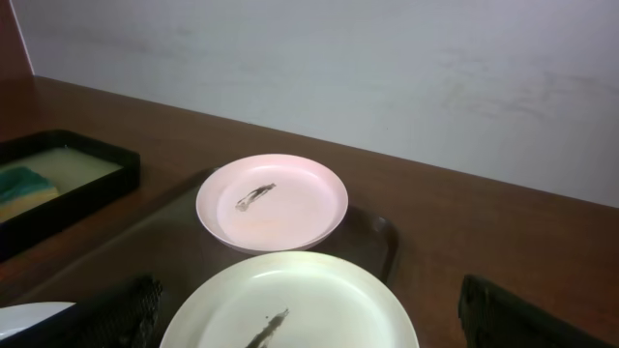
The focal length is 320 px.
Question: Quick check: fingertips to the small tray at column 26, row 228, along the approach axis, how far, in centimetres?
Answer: 19.1 centimetres

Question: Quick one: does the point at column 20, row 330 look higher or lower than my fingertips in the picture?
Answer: lower

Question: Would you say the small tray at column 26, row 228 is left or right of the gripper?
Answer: left

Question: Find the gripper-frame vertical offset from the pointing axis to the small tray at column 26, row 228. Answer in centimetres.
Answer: down 11.3 centimetres

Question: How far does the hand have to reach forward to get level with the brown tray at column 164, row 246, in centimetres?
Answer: 20.5 centimetres

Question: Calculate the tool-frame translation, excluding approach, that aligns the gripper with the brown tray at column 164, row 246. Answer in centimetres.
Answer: left 15.7 centimetres, down 14.5 centimetres

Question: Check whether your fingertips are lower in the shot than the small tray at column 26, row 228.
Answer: yes

